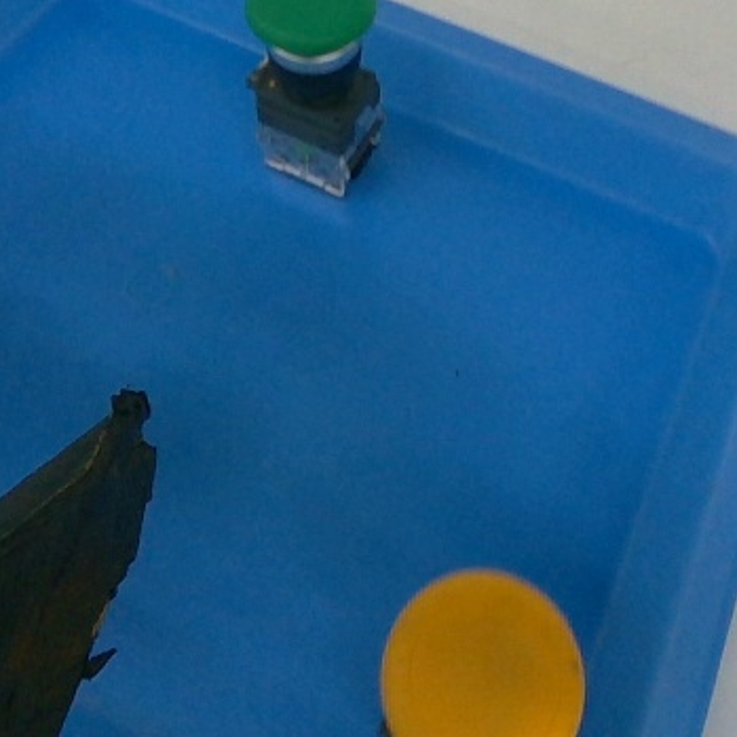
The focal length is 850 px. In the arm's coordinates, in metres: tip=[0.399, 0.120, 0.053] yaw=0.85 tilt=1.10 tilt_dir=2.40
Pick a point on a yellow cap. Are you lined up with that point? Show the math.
Yellow cap: pixel (484, 662)
Spot straight below the gripper: (449, 585)
Offset right in the image ≈ 0.007 m
Offset up in the image ≈ -0.012 m
Image right, in the arm's axes = (cos(yaw), sin(yaw)) = (cos(0.85), sin(0.85)) = (0.660, 0.751)
Image up, in the arm's axes = (-sin(yaw), cos(yaw)) = (-0.751, 0.660)
Move = offset right * image right + offset up * image up = 0.007 * (0.660, 0.751) + (-0.012) * (-0.751, 0.660) = (0.014, -0.003) m
Target = tip + move = (0.399, 0.120) + (0.014, -0.003) = (0.413, 0.117) m
Distance to move = sqrt(0.014^2 + (-0.003)^2) = 0.014 m
Lined up (within 0.02 m)? 0.014 < 0.02, so yes
